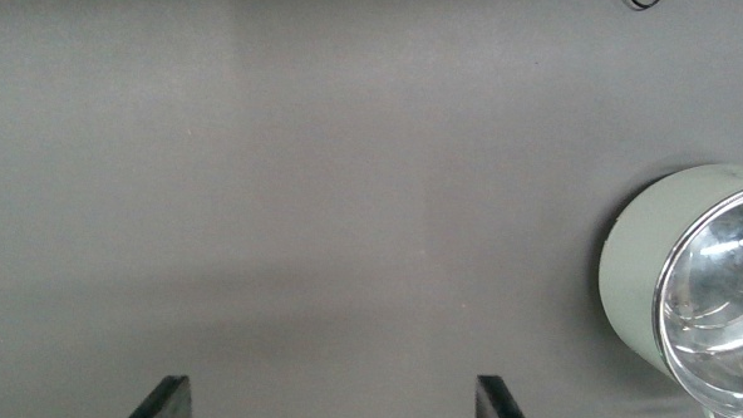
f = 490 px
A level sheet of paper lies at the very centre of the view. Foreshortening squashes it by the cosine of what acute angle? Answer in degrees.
10
